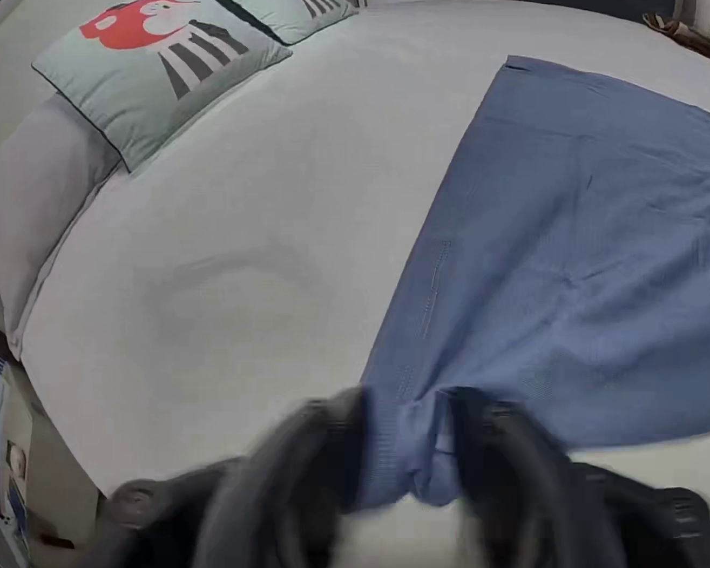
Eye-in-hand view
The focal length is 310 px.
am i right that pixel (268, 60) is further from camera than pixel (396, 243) Yes
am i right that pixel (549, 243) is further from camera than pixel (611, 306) Yes
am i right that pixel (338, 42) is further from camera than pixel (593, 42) Yes
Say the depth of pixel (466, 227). About 7.7 inches
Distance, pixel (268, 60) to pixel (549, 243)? About 23.7 inches
